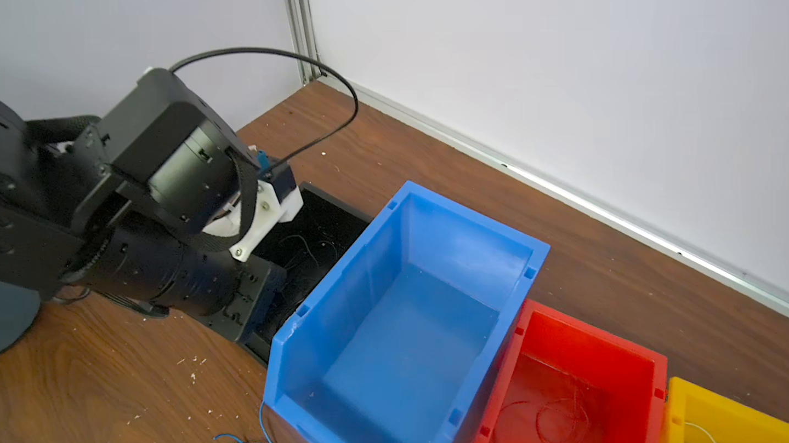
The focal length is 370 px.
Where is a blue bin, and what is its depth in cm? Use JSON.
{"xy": [389, 343], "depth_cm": 41.8}
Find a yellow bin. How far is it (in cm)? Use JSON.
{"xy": [758, 438], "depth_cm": 29.0}
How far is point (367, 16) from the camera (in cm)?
57.8
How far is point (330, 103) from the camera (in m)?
0.705
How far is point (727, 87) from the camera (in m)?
0.352
